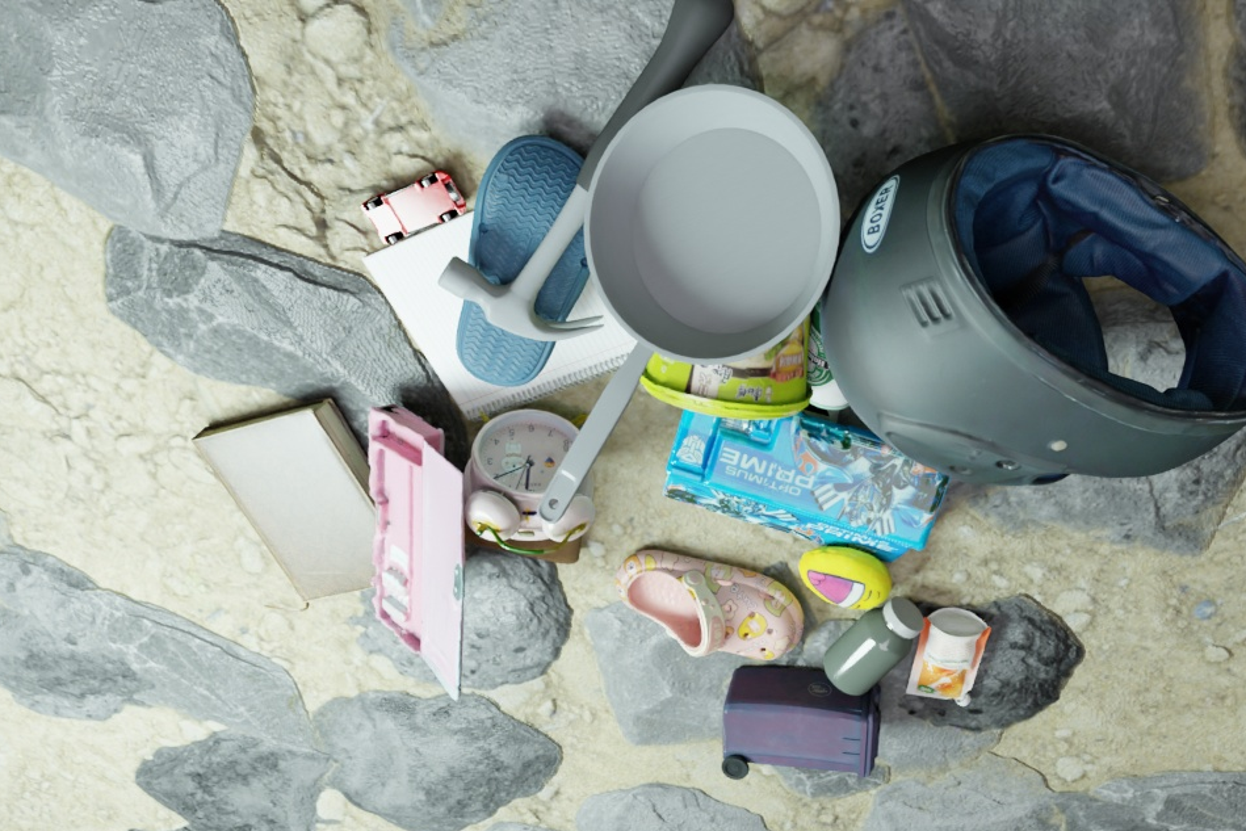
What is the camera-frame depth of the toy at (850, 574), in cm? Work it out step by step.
Edge pixels: (798, 565), (891, 588)
Real span across the view ≈ 9.4 cm
Span in pixels = √((891 − 798)² + (588 − 565)²) = 96 px
Focal length ≈ 1200 px
Distance from the camera = focal length × real span ÷ span in pixels = 1200 × 9.4 ÷ 96 = 117.5 cm
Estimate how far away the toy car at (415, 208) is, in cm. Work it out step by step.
Edge pixels: (372, 224), (458, 189)
Real span across the view ≈ 7.8 cm
Span in pixels = √((458 − 372)² + (224 − 189)²) = 93 px
Distance from the camera = focal length × real span ÷ span in pixels = 1200 × 7.8 ÷ 93 = 100.6 cm
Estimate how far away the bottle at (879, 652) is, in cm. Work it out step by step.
Edge pixels: (832, 685), (916, 605)
Real span across the view ≈ 11.7 cm
Span in pixels = √((916 − 832)² + (685 − 605)²) = 116 px
Distance from the camera = focal length × real span ÷ span in pixels = 1200 × 11.7 ÷ 116 = 121.0 cm
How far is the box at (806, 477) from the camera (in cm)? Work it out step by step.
Edge pixels: (675, 435), (937, 517)
Real span across the view ≈ 25.0 cm
Span in pixels = √((937 − 675)² + (517 − 435)²) = 275 px
Distance from the camera = focal length × real span ÷ span in pixels = 1200 × 25.0 ÷ 275 = 109.1 cm
